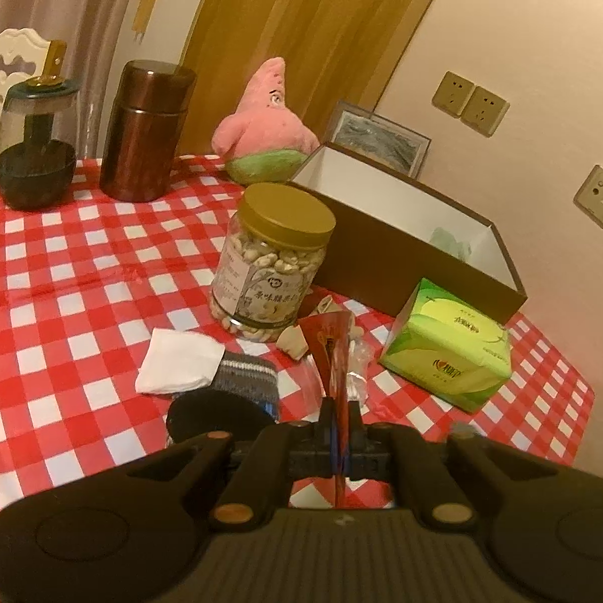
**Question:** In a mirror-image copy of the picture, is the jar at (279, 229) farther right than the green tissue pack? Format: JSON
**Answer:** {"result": "yes"}

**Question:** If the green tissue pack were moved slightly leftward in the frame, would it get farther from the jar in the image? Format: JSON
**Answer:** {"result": "no"}

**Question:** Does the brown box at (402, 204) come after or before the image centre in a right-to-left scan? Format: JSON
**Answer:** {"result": "before"}

